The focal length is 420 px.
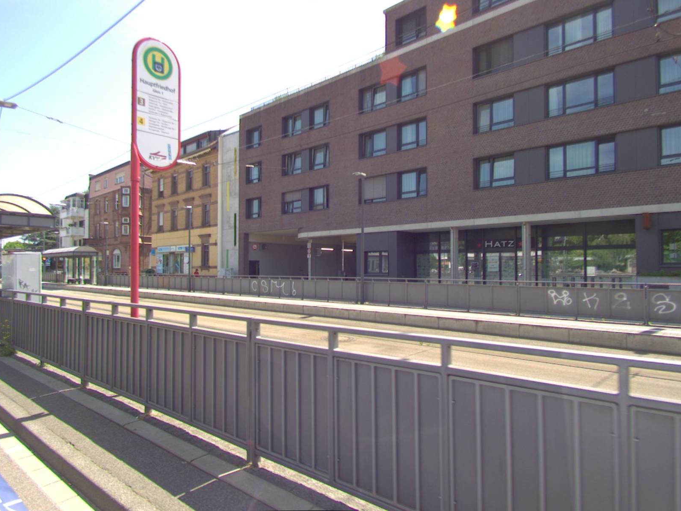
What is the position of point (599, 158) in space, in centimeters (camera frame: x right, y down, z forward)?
(1156, -425, 1979)

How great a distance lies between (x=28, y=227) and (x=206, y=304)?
9.13m

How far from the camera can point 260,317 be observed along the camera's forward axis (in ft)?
45.3

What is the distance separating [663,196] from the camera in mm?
17960

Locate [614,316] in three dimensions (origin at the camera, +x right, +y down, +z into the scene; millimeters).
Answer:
(6640, 1427, 10742)

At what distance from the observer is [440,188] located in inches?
953

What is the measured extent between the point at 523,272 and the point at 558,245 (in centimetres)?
258

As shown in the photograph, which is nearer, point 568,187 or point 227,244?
point 568,187

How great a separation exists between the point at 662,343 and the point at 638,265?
1209 cm

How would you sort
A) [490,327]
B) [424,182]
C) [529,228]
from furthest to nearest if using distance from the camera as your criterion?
[424,182] > [529,228] > [490,327]

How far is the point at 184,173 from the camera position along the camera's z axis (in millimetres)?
42562

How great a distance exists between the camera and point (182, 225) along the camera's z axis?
4270 centimetres

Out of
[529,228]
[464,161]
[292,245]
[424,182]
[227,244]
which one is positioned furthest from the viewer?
[292,245]

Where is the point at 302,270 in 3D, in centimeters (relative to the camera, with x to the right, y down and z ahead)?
(-373, 145, 4153)

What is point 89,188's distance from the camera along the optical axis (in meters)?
59.8

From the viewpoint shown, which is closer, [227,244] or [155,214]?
[227,244]

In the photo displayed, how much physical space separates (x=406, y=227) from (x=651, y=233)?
11508 mm

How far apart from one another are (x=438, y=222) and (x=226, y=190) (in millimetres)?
21416

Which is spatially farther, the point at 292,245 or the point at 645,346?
the point at 292,245

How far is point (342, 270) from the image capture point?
3687cm

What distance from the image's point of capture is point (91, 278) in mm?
33223

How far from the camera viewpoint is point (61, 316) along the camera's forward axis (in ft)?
36.1

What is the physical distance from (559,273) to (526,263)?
90.4 inches
